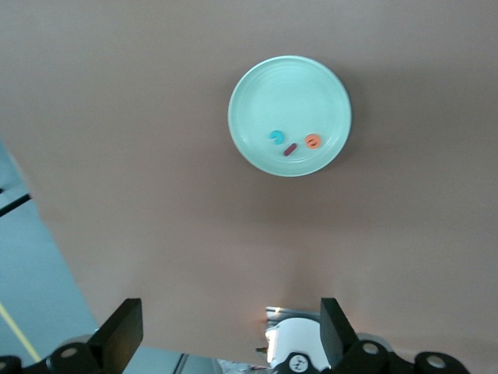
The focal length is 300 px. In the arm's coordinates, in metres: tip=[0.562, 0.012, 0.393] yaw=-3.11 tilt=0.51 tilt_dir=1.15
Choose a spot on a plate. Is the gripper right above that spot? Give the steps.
Plate: at (289, 107)
Where the gripper would land: (301, 105)
Error right in the picture ≈ -0.018 m
Error up in the picture ≈ -0.003 m
Picture right, in the arm's axes = (cos(yaw), sin(yaw)) = (cos(-3.11), sin(-3.11)) = (-1.000, -0.032)
Picture up, in the arm's axes = (-sin(yaw), cos(yaw)) = (0.032, -1.000)
Move = error right × picture right + error up × picture up = -0.018 × (-1.000, -0.032) + (-0.003) × (0.032, -1.000) = (0.018, 0.004) m
Target = tip + move = (0.562, 0.012) + (0.018, 0.004) = (0.580, 0.016) m
Distance to move = √(0.018² + 0.004²) = 0.018 m
Lined up (within 0.02 m)? 0.018 < 0.02, so yes
